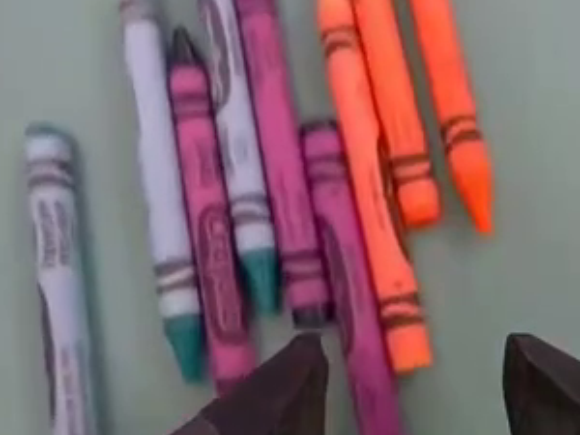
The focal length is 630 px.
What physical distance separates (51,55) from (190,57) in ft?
0.116

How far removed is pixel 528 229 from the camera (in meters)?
0.132

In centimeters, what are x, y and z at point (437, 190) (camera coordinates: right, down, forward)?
(3.3, -0.6, 13.6)

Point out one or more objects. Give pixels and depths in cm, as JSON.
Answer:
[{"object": "purple crayon", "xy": [368, 368], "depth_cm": 11.8}]

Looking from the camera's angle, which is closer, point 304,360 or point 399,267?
point 304,360

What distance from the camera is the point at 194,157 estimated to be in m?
0.139

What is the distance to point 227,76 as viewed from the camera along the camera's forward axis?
0.144m

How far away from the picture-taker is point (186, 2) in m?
0.158

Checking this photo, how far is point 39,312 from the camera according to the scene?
0.138m

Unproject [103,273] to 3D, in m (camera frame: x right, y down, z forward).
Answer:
(-0.040, 0.012, 0.139)

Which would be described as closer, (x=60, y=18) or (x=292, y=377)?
(x=292, y=377)

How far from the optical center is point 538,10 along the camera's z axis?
149 mm

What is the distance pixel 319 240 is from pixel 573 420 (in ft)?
0.224

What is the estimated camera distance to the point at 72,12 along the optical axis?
160mm

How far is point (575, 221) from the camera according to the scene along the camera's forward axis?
0.131 m

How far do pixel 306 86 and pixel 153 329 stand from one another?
65 mm

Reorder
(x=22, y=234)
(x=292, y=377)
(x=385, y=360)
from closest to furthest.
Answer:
1. (x=292, y=377)
2. (x=385, y=360)
3. (x=22, y=234)
